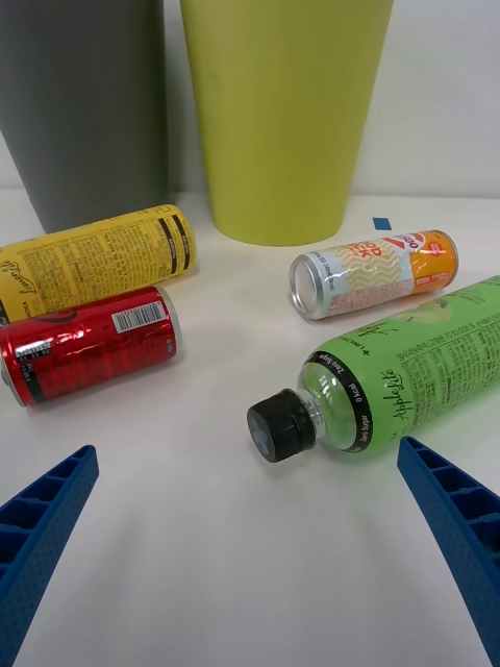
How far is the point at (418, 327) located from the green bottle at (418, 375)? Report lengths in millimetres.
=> Roughly 30 millimetres
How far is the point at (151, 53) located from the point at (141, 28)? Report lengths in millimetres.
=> Roughly 26 millimetres
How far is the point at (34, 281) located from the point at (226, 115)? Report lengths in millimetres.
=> Roughly 223 millimetres
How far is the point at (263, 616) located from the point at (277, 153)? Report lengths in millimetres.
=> Roughly 354 millimetres
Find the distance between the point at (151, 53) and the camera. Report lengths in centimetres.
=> Roughly 37.4 centimetres
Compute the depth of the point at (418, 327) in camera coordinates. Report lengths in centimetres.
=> Roughly 21.9 centimetres
